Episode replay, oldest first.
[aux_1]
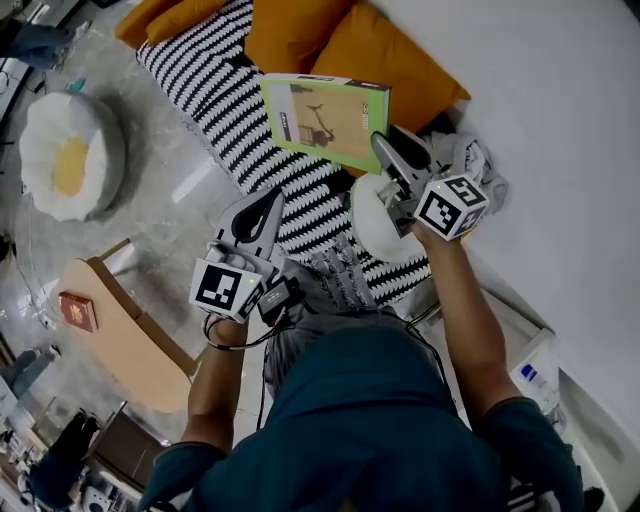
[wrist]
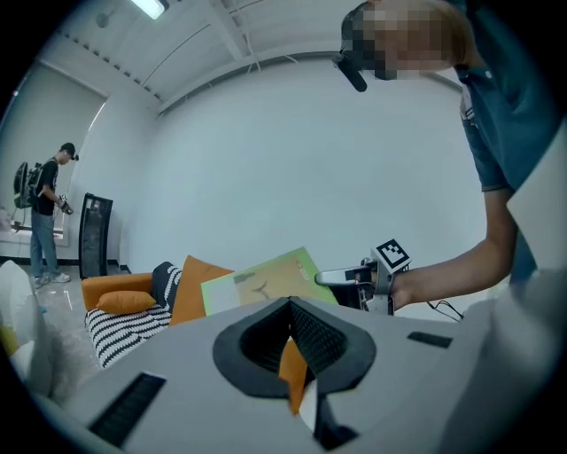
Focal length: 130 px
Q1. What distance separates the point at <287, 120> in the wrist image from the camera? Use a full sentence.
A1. The camera sees the point at <287, 120> in the wrist image at a depth of 70.7 cm.

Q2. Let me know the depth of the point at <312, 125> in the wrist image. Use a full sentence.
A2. The camera is separated from the point at <312, 125> in the wrist image by 65.4 cm.

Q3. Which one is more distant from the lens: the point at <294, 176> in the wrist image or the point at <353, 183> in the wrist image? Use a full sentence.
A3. Between the point at <294, 176> in the wrist image and the point at <353, 183> in the wrist image, the one lying at greater depth is the point at <294, 176> in the wrist image.

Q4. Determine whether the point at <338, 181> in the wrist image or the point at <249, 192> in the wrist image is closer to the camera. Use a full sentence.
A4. Of the point at <338, 181> in the wrist image and the point at <249, 192> in the wrist image, nearest the camera position is the point at <338, 181> in the wrist image.

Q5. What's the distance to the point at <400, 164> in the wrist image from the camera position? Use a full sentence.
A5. The point at <400, 164> in the wrist image is at a depth of 50.1 cm.

